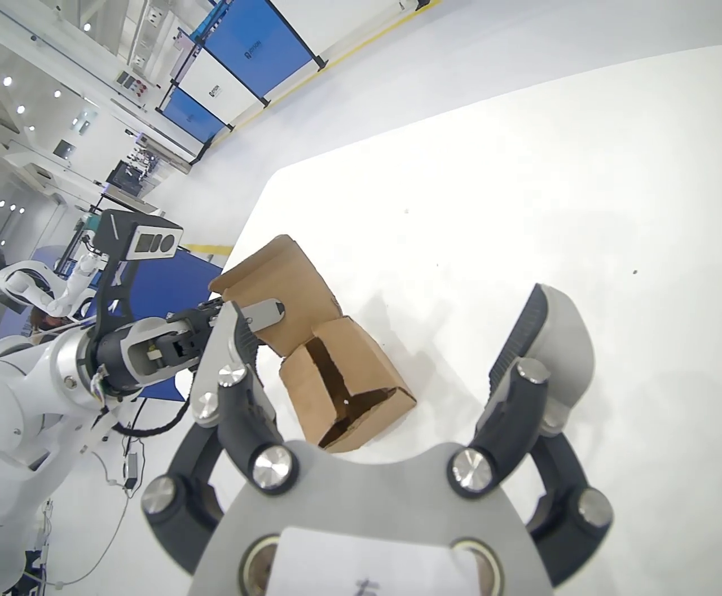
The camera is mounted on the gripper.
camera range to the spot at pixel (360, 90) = 2.41 m
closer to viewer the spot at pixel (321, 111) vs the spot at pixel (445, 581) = the spot at pixel (445, 581)
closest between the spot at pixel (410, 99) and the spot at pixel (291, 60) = the spot at pixel (410, 99)
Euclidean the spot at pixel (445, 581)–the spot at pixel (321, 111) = 3.30 m
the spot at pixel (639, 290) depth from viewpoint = 0.20 m
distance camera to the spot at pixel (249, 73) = 3.61 m
